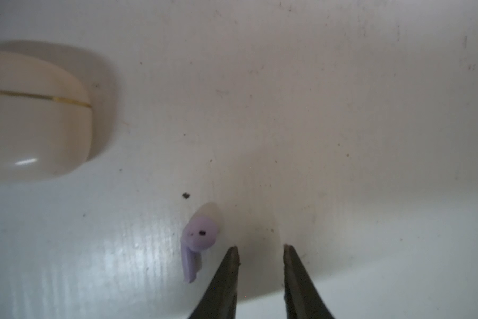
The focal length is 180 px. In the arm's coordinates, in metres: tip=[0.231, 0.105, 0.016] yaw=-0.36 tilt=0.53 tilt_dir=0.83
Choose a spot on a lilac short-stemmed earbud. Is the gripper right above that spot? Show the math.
Lilac short-stemmed earbud: at (200, 229)
Where the gripper would land: (256, 248)
Gap right in the picture ≈ -0.031 m
Gap up in the picture ≈ 0.014 m
Picture right, in the arm's axes = (cos(yaw), sin(yaw)) = (cos(-0.36), sin(-0.36)) = (0.936, -0.352)
Picture up, in the arm's axes = (-sin(yaw), cos(yaw)) = (0.352, 0.936)
Move = gap right × picture right + gap up × picture up = -0.031 × (0.936, -0.352) + 0.014 × (0.352, 0.936) = (-0.024, 0.024) m
Goal = tip + move = (0.231, 0.105) + (-0.024, 0.024) = (0.207, 0.129) m
Distance to move = √((-0.024)² + 0.024²) = 0.034 m
Lined up (within 0.02 m)? 0.034 ≥ 0.02, so no
